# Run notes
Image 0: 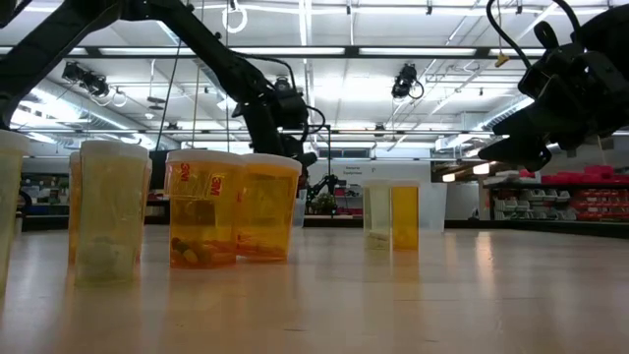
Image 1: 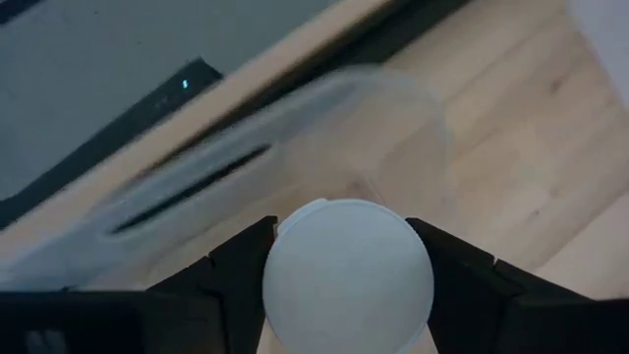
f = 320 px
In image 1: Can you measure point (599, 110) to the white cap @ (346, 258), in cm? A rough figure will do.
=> 17 centimetres.
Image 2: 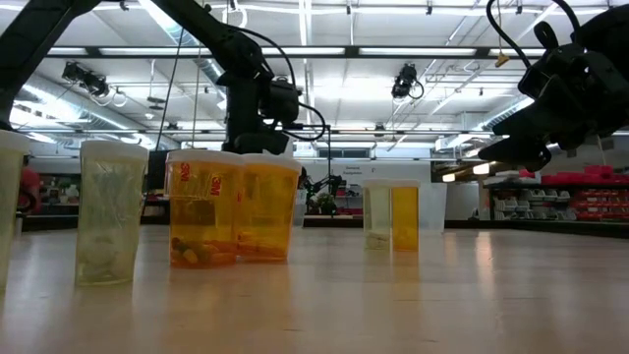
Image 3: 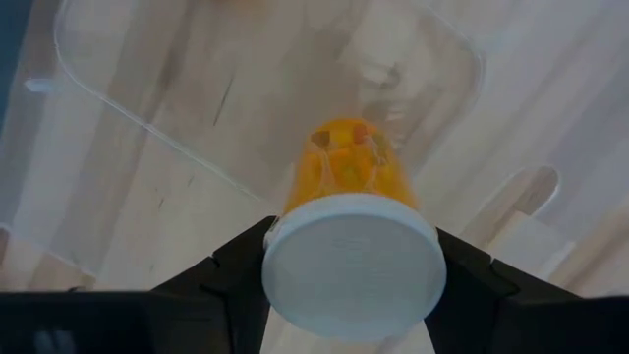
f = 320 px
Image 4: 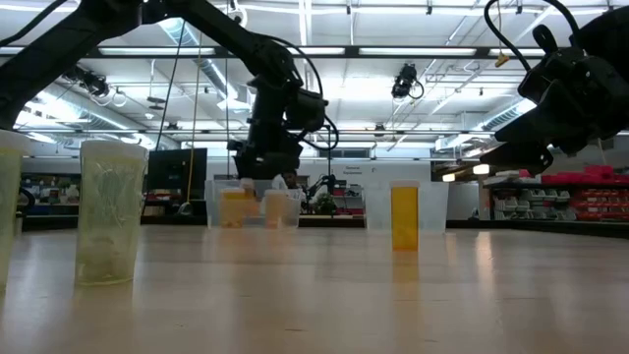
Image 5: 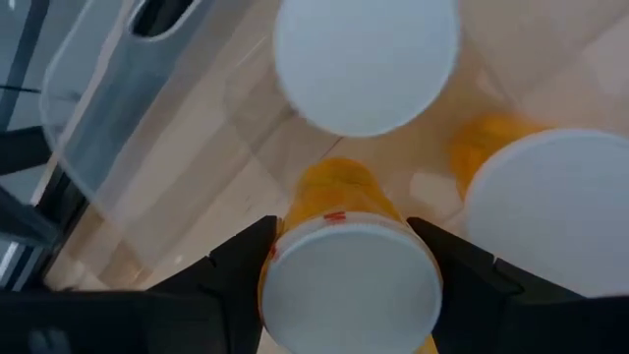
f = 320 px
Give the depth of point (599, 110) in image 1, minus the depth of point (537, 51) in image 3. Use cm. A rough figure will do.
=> 2 centimetres.
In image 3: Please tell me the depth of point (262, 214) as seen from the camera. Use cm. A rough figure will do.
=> 16 centimetres.
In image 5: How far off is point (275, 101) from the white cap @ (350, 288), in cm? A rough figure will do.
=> 11 centimetres.
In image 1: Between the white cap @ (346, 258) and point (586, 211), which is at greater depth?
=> Point (586, 211).
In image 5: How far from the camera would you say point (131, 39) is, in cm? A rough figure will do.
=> 16 centimetres.
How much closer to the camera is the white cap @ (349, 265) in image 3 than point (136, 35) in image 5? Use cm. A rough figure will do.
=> 8 centimetres.
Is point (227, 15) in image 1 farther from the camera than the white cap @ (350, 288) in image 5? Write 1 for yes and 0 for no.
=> 1
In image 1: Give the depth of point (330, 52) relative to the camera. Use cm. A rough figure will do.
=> 14 centimetres.
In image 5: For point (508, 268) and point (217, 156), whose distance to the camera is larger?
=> Point (217, 156).
